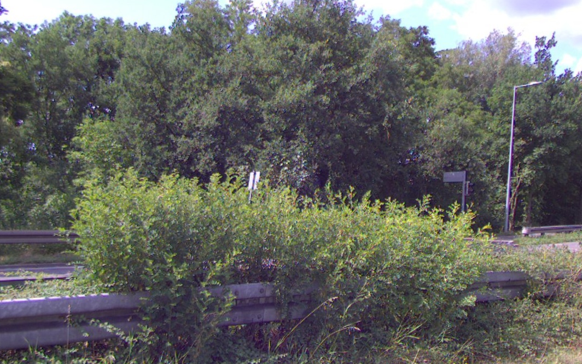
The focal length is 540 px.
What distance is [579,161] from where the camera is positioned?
4227cm

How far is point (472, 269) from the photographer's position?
16.1 ft

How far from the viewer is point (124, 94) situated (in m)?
25.4

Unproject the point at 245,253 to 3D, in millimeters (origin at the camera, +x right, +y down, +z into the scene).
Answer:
(-357, 541, 4190)

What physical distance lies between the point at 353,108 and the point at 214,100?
623 cm

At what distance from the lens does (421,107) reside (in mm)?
31566

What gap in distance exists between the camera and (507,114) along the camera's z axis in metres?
35.7

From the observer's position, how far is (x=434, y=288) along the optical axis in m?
4.75

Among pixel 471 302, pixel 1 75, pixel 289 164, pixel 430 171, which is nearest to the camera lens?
pixel 471 302

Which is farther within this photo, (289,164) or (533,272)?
(289,164)

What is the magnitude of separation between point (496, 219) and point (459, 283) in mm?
32341

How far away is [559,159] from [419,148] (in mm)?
12538

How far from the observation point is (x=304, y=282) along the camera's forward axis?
13.7 feet

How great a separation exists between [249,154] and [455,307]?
661 inches

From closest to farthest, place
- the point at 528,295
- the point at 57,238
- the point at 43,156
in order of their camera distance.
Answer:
1. the point at 57,238
2. the point at 528,295
3. the point at 43,156

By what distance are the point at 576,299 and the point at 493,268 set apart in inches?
52.7

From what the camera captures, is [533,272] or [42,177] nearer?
[533,272]

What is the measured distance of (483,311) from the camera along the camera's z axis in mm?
5377

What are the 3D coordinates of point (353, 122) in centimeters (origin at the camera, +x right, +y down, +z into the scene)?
(282, -260, 2519)

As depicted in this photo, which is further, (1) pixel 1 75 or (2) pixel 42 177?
(2) pixel 42 177

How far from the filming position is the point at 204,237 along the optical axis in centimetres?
378

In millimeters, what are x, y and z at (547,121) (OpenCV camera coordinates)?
(15121, -3357, 33254)

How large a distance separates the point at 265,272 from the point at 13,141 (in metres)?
32.5
